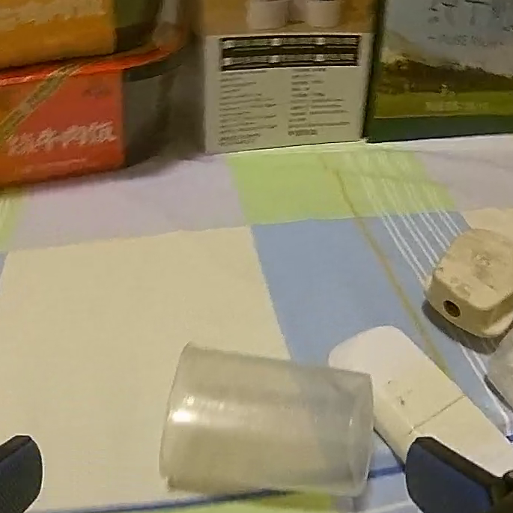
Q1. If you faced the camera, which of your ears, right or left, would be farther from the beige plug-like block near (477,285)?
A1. Right

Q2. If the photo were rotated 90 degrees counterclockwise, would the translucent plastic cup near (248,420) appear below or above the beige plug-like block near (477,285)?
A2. Below

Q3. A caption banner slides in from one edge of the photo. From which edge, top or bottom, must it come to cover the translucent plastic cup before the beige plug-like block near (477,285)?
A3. Bottom

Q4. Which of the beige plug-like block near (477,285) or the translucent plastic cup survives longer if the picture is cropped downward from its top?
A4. The translucent plastic cup

